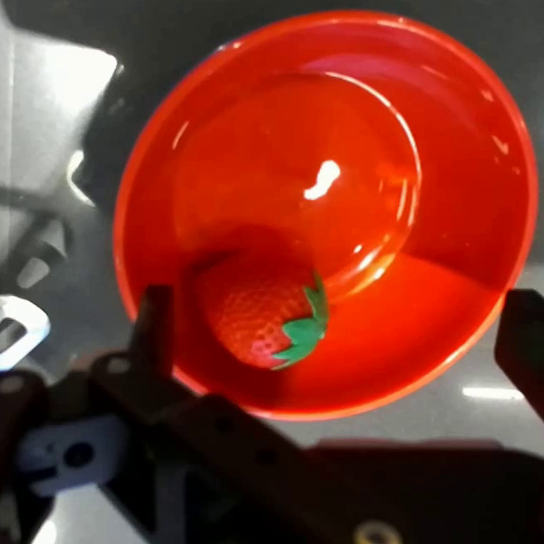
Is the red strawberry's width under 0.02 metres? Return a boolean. False
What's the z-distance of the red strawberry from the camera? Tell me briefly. Approximately 0.203 metres.
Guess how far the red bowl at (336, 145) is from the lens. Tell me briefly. Close to 0.234 metres.
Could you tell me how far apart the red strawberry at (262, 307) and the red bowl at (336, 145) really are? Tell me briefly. That's roughly 0.073 metres.
